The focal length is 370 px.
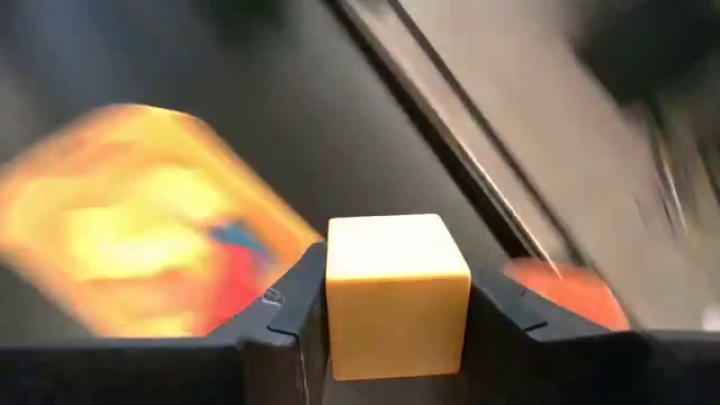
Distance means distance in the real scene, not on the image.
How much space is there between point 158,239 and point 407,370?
28.5 cm

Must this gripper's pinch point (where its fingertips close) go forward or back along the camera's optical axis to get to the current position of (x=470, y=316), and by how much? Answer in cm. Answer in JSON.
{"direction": "back", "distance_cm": 2.6}

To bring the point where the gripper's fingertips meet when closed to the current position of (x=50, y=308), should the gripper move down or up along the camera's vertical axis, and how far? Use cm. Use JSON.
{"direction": "down", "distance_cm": 6.5}

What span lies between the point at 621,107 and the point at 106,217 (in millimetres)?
2703

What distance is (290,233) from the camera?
1.019ft

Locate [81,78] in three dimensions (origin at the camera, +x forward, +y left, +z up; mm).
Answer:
(358, 271, 122)

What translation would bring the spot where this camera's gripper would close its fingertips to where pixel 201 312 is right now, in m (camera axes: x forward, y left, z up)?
(0.196, 0.140, -0.073)

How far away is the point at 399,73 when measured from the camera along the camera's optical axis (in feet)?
1.585

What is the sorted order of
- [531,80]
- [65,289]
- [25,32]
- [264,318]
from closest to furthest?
[264,318] → [65,289] → [25,32] → [531,80]

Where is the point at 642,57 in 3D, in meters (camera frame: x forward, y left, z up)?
(2.041, -1.596, 0.808)

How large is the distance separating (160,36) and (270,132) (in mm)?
160

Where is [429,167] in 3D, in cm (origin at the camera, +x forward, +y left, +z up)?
(47.4, -9.1, 4.5)

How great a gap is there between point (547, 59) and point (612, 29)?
39.2cm

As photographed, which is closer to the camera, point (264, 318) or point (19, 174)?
point (264, 318)

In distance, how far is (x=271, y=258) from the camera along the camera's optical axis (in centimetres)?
33.4

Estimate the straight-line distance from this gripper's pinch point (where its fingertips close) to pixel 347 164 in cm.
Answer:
33.0

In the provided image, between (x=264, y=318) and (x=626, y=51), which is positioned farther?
(x=626, y=51)

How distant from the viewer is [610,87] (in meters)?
2.243

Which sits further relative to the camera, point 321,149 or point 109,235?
point 321,149

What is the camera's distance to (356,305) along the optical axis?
0.259 feet

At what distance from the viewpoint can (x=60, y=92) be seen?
0.346 metres

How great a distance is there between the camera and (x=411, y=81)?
482 millimetres

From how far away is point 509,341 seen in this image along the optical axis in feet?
0.223

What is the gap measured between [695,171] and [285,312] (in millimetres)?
2769

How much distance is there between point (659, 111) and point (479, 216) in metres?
2.329

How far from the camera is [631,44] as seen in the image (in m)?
2.059

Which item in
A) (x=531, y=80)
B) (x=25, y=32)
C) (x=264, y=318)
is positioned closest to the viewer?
(x=264, y=318)
